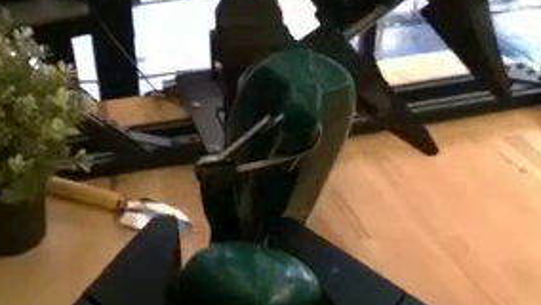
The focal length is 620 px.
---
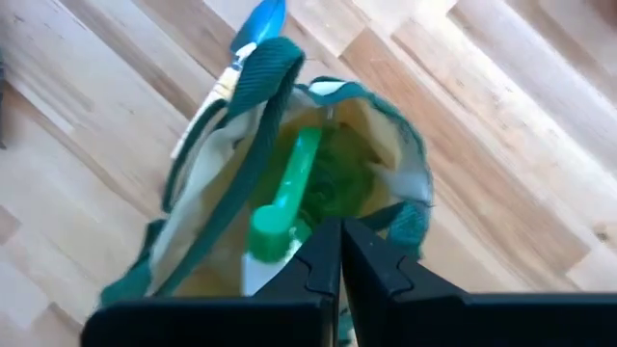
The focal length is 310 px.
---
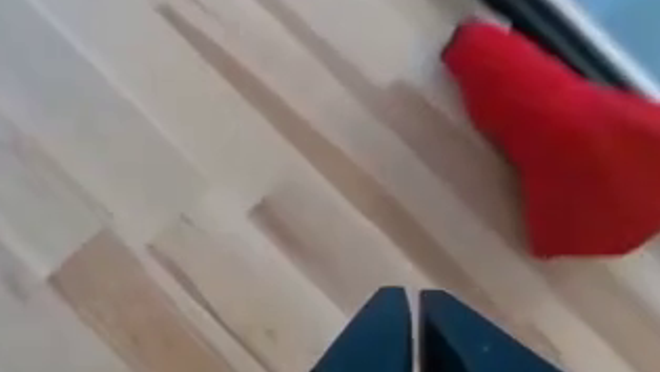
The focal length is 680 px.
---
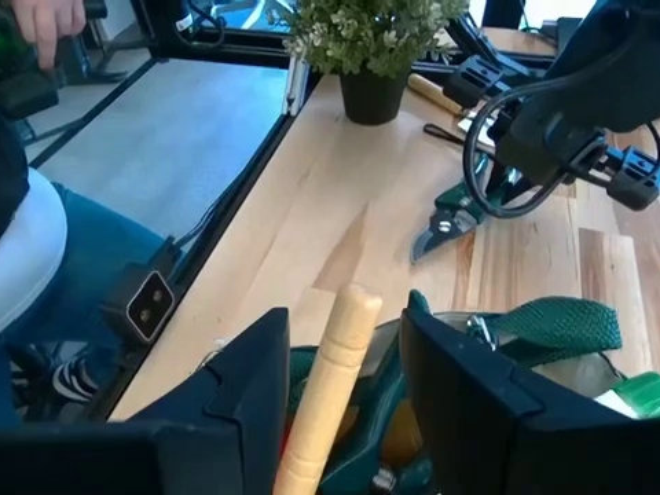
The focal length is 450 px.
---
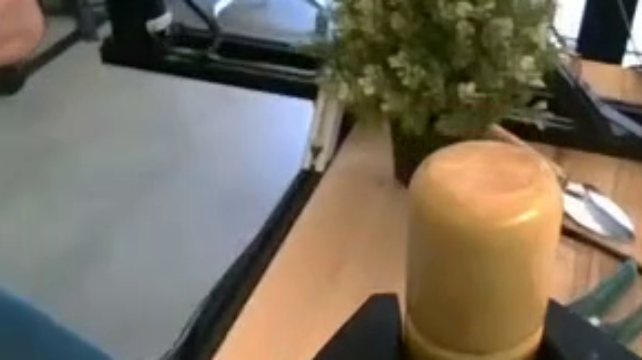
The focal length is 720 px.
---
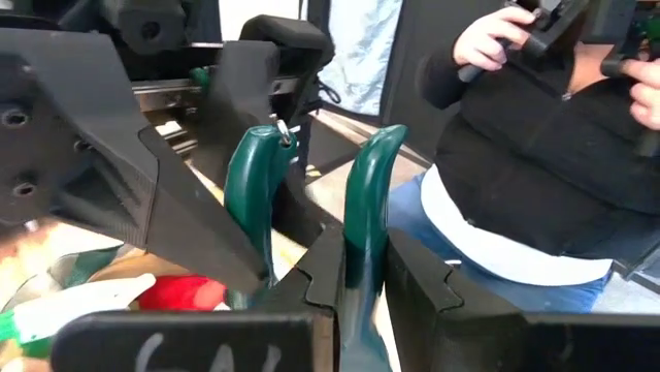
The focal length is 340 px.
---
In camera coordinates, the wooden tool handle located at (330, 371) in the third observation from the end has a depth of 14.6 centimeters.
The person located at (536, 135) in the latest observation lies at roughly 55.9 centimeters from the camera.
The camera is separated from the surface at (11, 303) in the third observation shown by 32.7 centimeters.
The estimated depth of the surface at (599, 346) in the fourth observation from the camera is 17.4 centimeters.
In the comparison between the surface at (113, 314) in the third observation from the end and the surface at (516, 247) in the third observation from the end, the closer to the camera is the surface at (113, 314) in the third observation from the end.
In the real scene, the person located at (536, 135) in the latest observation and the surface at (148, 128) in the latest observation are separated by 61.7 centimeters, point to point.
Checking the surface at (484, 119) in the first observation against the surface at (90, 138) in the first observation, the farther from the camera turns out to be the surface at (484, 119) in the first observation.
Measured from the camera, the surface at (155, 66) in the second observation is 28.3 centimeters away.
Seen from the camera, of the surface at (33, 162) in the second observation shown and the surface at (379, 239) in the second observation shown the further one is the surface at (33, 162) in the second observation shown.
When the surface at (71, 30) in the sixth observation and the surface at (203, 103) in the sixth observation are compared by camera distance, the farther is the surface at (203, 103) in the sixth observation.
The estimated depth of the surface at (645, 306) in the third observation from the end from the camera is 35.9 centimeters.
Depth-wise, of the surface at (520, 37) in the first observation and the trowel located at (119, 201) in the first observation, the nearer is the trowel located at (119, 201) in the first observation.
